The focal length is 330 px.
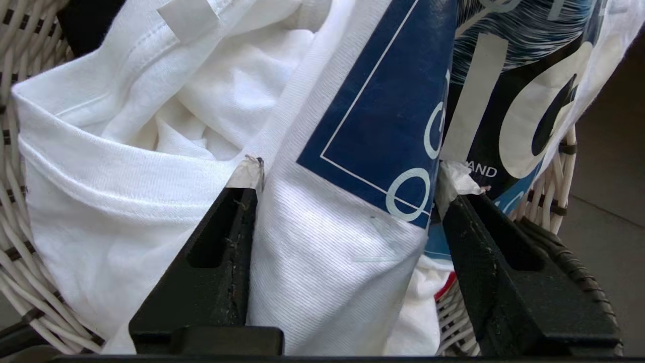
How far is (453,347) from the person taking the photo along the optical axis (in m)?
0.23

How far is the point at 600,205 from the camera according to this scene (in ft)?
1.80

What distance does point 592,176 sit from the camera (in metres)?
0.53

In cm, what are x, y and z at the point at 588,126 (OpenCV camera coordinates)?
(42.5, -9.3, 51.5)

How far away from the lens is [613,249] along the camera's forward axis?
57.2cm

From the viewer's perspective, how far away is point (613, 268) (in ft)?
1.92

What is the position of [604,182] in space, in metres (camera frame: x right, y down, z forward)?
(0.468, -0.004, 0.535)

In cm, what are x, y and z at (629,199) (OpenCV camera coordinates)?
(51.9, 2.5, 54.6)

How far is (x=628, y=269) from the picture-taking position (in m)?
0.58

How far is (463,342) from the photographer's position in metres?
0.23

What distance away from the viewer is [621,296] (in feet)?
1.98

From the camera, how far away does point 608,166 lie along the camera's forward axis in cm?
52.7

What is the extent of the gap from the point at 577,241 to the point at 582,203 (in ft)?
0.23
